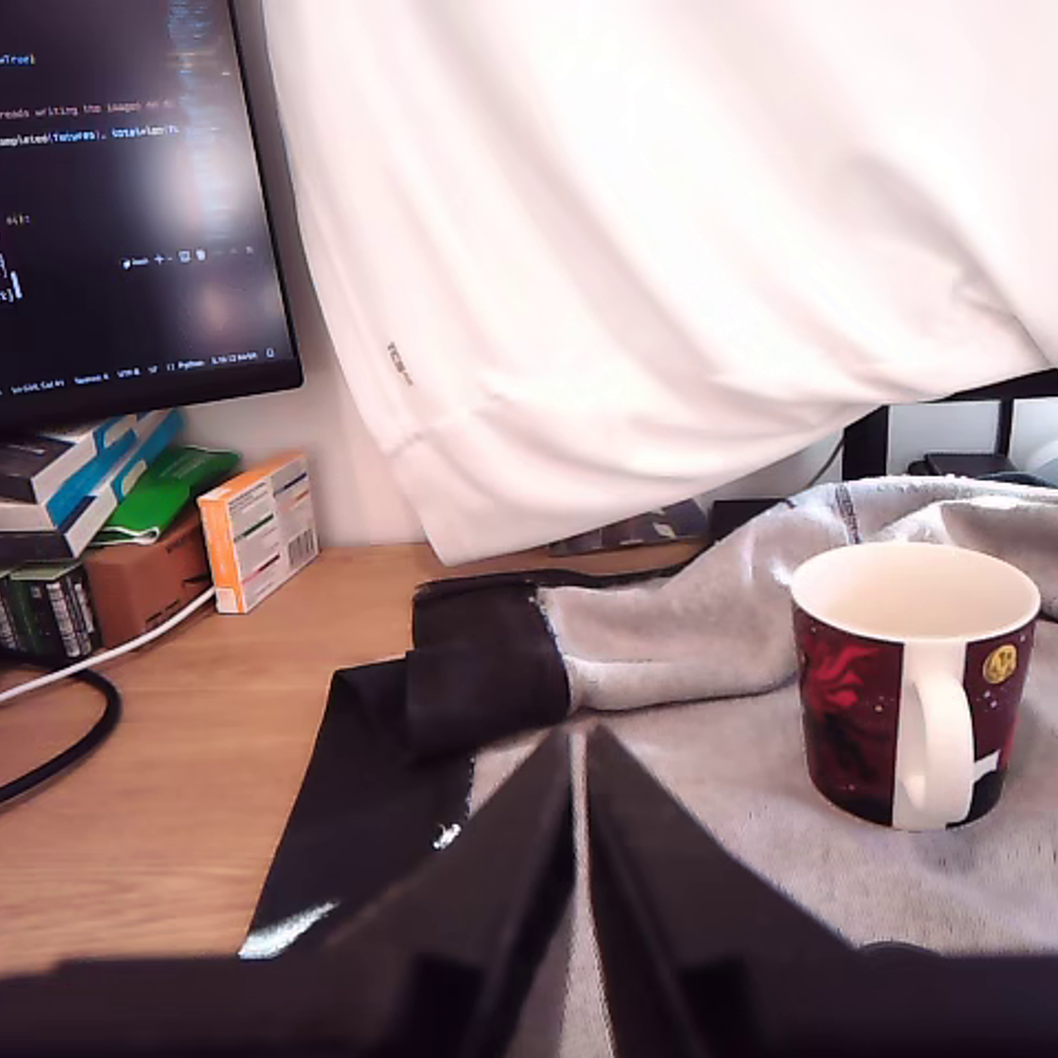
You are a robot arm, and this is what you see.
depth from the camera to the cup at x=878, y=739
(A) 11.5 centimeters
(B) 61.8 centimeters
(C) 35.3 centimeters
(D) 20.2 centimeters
C
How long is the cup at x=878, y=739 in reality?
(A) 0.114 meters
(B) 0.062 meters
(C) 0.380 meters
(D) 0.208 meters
A
